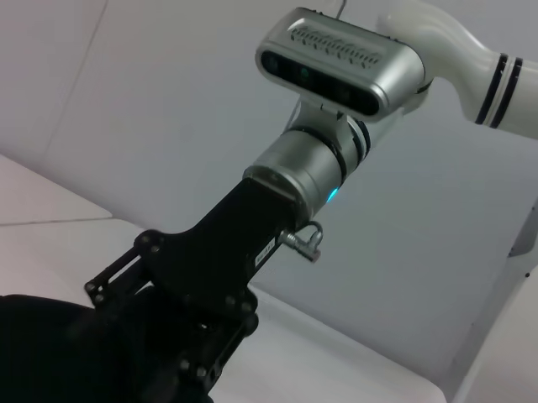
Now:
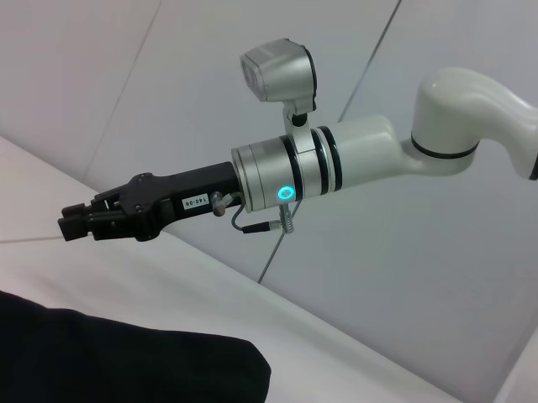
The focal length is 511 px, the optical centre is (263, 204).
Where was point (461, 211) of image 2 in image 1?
[417, 190]
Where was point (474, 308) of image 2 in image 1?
[433, 284]
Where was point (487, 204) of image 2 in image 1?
[442, 182]
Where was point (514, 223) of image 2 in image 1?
[469, 200]
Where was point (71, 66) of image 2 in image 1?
[23, 54]
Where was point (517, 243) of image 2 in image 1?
[472, 220]
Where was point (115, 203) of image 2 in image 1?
moved
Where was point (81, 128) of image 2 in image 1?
[34, 116]
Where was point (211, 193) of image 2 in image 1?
moved
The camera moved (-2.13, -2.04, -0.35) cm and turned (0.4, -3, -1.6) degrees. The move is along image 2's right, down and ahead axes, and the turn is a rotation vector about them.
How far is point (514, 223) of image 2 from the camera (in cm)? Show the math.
Same point in image 1: (469, 200)
Lens distortion: small
Without the rotation = (469, 200) rotated by (-0.4, 3, 1.6) degrees = (501, 210)
Disparity in x = 501 - 514 = -13 px
Pixels from centre = 501 - 263 = 238 px
Depth = (focal length * move right - pixels from centre * move ahead) / disparity = (511 * (-2.13) - 238 * (-0.35)) / (-13) = (-1088.43 - (-83.3)) / (-13) = -1005.13 / (-13) = 77.3 cm
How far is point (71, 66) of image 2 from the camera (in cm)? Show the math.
Same point in image 1: (23, 54)
Lens distortion: small
Without the rotation = (23, 54) rotated by (-0.4, 3, 1.6) degrees = (59, 55)
Disparity in x = 59 - 71 = -12 px
Pixels from centre = 59 - 263 = -204 px
Depth = (focal length * move right - pixels from centre * move ahead) / disparity = (511 * (-2.13) - (-204) * (-0.35)) / (-12) = (-1088.43 - 71.4) / (-12) = -1159.83 / (-12) = 96.7 cm
